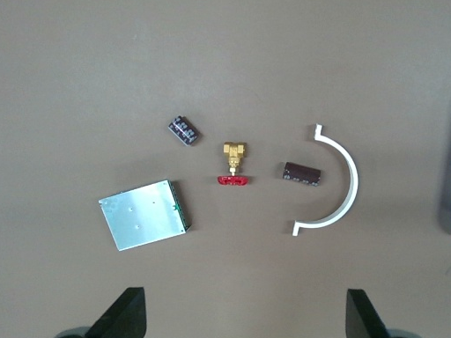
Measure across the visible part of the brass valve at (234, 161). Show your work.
Real size ≈ 5.6 cm
Opposite edges: (234, 143), (234, 175)
Size in the image = 175 − 143 = 32 px
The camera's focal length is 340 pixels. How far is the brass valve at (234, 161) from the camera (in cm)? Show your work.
Distance = focal length × real size / size in the image = 340 × 5.6 / 32 = 59.5 cm
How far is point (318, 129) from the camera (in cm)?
56.9
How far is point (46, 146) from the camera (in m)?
0.614
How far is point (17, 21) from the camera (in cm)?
57.5
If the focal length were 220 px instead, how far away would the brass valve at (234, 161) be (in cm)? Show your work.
Distance = focal length × real size / size in the image = 220 × 5.6 / 32 = 38.5 cm
